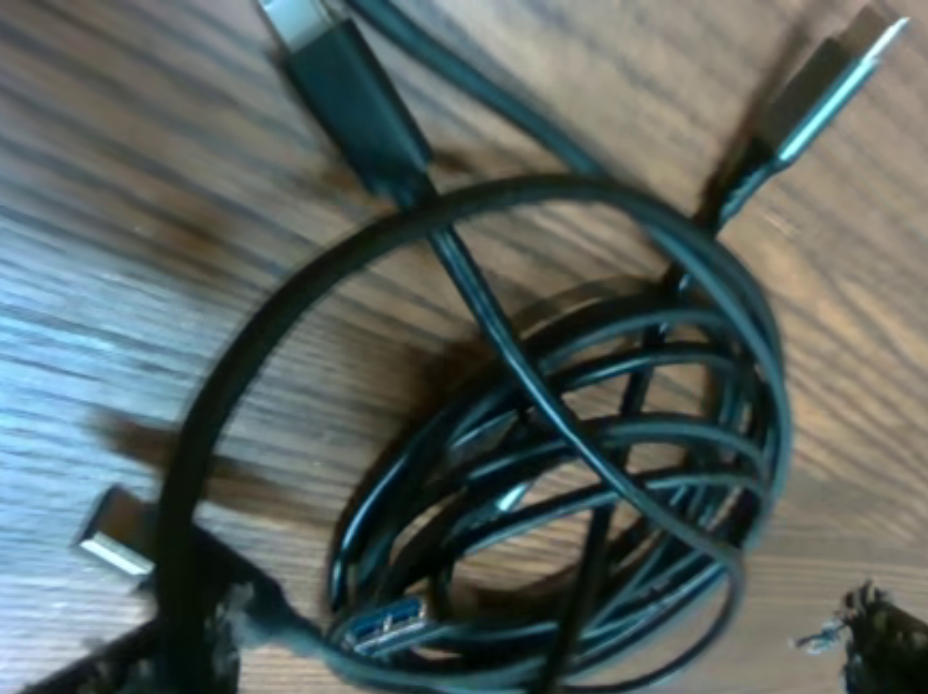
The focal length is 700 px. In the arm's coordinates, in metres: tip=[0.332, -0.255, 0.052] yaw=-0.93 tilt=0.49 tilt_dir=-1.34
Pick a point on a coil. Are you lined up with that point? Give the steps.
Coil: pixel (599, 463)
Going straight down, the gripper lands at: (406, 382)
Offset right in the picture ≈ 0.029 m
Offset up in the picture ≈ -0.010 m
Picture right, in the arm's axes = (cos(yaw), sin(yaw)) = (cos(-0.93), sin(-0.93)) = (0.598, -0.802)
Picture up, in the arm's axes = (-sin(yaw), cos(yaw)) = (0.802, 0.598)
Move = offset right × picture right + offset up × picture up = 0.029 × (0.598, -0.802) + (-0.010) × (0.802, 0.598) = (0.009, -0.029) m
New position = tip + move = (0.332, -0.255) + (0.009, -0.029) = (0.341, -0.284) m
Distance to move = √(0.009² + (-0.029)²) = 0.030 m
Lined up (within 0.02 m)? 0.030 ≥ 0.02, so no
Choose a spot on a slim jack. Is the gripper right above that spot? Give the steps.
Slim jack: pixel (828, 86)
Going straight down, the gripper lands at: (406, 382)
Offset right in the picture ≈ 0.083 m
Offset up in the picture ≈ 0.051 m
Picture right, in the arm's axes = (cos(yaw), sin(yaw)) = (cos(-0.93), sin(-0.93)) = (0.598, -0.802)
Picture up, in the arm's axes = (-sin(yaw), cos(yaw)) = (0.802, 0.598)
Move = offset right × picture right + offset up × picture up = 0.083 × (0.598, -0.802) + 0.051 × (0.802, 0.598) = (0.091, -0.036) m
New position = tip + move = (0.332, -0.255) + (0.091, -0.036) = (0.423, -0.291) m
Distance to move = √(0.091² + (-0.036)²) = 0.098 m
Lined up (within 0.02 m)? 0.098 ≥ 0.02, so no
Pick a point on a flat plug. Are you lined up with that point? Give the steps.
Flat plug: pixel (324, 52)
Going straight down, the gripper lands at: (406, 382)
Offset right in the picture ≈ -0.006 m
Offset up in the picture ≈ 0.063 m
Picture right, in the arm's axes = (cos(yaw), sin(yaw)) = (cos(-0.93), sin(-0.93)) = (0.598, -0.802)
Picture up, in the arm's axes = (-sin(yaw), cos(yaw)) = (0.802, 0.598)
Move = offset right × picture right + offset up × picture up = -0.006 × (0.598, -0.802) + 0.063 × (0.802, 0.598) = (0.047, 0.042) m
New position = tip + move = (0.332, -0.255) + (0.047, 0.042) = (0.379, -0.213) m
Distance to move = √(0.047² + 0.042²) = 0.063 m
Lined up (within 0.02 m)? 0.063 ≥ 0.02, so no
